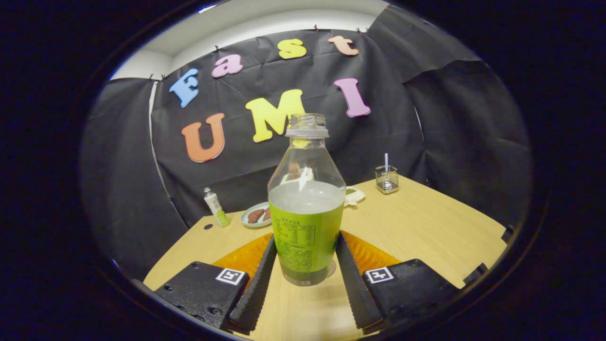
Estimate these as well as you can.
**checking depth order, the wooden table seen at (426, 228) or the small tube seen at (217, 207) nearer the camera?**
The wooden table.

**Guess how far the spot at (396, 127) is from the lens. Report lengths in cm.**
77.1 cm.

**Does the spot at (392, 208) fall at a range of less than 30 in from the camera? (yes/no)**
Yes.

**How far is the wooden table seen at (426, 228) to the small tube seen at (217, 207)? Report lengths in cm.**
74.5 cm.

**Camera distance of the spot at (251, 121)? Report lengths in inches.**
29.6 in.

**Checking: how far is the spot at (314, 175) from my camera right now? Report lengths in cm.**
10.3 cm.

